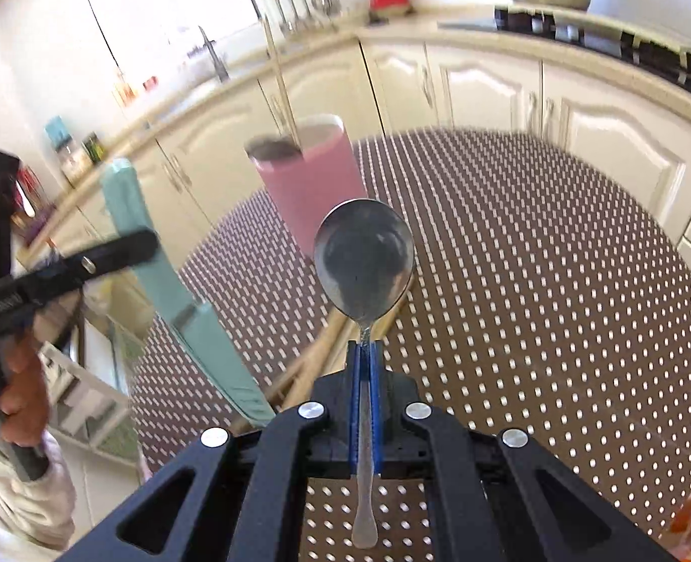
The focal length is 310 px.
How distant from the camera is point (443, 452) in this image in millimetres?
67

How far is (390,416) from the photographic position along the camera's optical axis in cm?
8.8

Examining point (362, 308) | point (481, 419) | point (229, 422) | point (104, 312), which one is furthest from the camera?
point (104, 312)

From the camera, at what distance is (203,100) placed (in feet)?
3.019

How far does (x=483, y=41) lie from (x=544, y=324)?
2.349 ft

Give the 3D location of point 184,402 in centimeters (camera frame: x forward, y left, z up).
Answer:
(24.6, 15.2, -11.3)

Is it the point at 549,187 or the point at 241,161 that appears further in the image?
the point at 241,161

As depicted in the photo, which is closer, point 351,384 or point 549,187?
point 351,384

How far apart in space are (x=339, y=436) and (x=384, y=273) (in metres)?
0.078

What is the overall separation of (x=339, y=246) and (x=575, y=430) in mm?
185

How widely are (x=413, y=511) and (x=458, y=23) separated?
1.116m

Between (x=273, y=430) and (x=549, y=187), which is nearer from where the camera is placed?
(x=273, y=430)

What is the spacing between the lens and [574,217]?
236 mm

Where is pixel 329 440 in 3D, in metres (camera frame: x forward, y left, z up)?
(0.082, 0.005, -0.047)

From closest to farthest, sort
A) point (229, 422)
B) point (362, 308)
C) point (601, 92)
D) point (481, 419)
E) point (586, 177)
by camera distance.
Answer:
point (362, 308) < point (481, 419) < point (229, 422) < point (586, 177) < point (601, 92)

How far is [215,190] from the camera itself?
1.178 meters

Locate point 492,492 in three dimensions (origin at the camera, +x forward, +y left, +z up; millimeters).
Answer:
(61, -38, -57)

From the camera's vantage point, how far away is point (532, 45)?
1.372 ft

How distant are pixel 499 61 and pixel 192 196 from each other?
1.177m

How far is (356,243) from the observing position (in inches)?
5.65

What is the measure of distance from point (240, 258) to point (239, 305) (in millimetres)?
71

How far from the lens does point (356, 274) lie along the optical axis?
14.2 cm

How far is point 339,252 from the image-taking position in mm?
144
